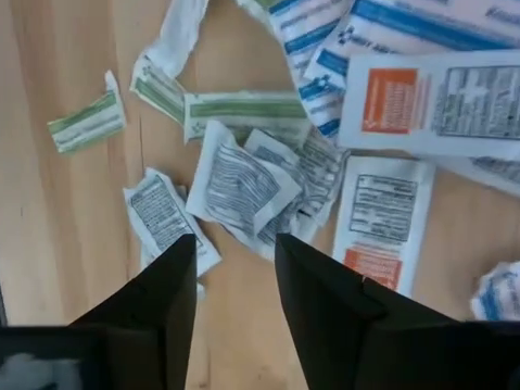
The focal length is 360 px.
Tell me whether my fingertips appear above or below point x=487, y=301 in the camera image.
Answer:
The fingertips appear above point x=487, y=301 in the camera image.
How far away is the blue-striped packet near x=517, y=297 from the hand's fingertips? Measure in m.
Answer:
0.101 m away.
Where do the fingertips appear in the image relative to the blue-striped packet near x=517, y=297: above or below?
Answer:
In the image, the fingertips are above the blue-striped packet near x=517, y=297.
